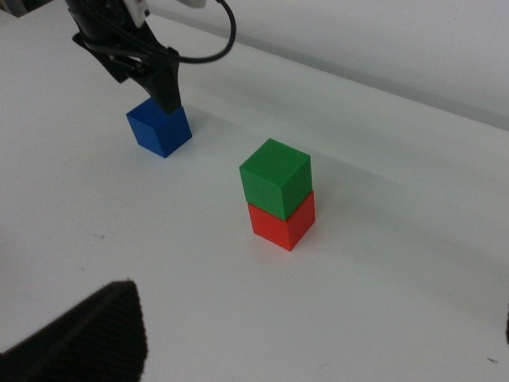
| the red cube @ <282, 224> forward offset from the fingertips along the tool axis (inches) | 13.3 |
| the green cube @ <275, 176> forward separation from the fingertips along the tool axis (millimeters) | 319 |
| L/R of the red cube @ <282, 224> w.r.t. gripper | left |
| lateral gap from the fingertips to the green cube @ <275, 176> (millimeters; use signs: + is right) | -37 |
